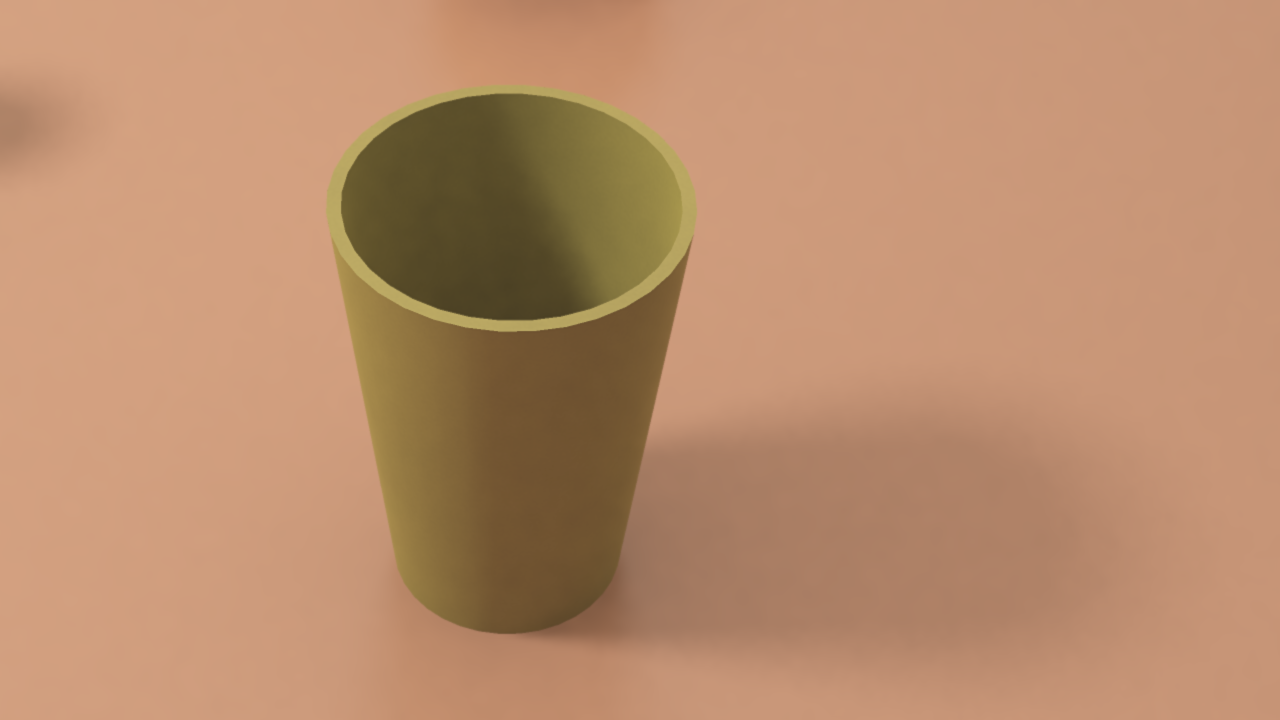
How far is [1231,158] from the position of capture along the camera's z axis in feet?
2.316

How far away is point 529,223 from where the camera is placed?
561 mm

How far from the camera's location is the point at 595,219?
0.554 m

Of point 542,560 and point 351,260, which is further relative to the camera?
point 542,560

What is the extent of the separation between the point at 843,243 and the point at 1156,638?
0.486 ft

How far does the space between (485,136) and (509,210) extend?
0.069ft

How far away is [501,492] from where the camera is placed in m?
0.530

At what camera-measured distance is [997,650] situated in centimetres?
57.7

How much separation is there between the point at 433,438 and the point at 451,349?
32 millimetres

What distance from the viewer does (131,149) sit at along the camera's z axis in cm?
68.6

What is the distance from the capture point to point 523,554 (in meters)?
0.548

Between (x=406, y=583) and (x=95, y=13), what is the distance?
9.34 inches

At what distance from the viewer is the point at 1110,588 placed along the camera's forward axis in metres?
0.591

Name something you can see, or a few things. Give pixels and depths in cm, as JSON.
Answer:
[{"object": "cup", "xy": [509, 401], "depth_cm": 50.5}]

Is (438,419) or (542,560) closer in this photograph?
(438,419)

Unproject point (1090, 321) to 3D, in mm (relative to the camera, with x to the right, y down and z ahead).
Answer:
(119, -10, 656)

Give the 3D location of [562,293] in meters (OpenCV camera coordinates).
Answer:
(-0.018, -0.015, 0.571)

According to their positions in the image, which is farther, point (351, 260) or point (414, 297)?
point (414, 297)
